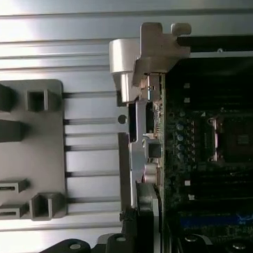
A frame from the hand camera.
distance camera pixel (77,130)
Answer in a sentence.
Pixel (77,130) appears at a camera distance of 41.6 centimeters.
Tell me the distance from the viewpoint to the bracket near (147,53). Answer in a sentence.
The estimated depth of the bracket near (147,53) from the camera is 13.1 centimeters.
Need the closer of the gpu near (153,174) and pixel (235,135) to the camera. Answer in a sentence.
Of the gpu near (153,174) and pixel (235,135), nearest the camera position is the gpu near (153,174).
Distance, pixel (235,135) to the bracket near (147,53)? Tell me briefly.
Straight-line distance, pixel (235,135) to the bracket near (147,53): 30.3 centimeters.
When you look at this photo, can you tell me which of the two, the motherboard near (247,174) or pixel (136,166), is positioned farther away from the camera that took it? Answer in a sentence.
Comparing the motherboard near (247,174) with pixel (136,166), the object at greater depth is the motherboard near (247,174).
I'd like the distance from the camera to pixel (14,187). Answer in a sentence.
The distance from the camera to pixel (14,187) is 38.6 centimeters.
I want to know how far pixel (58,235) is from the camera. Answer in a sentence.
The estimated depth of pixel (58,235) from the camera is 41.4 centimeters.
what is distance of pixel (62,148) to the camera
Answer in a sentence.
In this image, the depth of pixel (62,148) is roughly 41.1 centimeters.
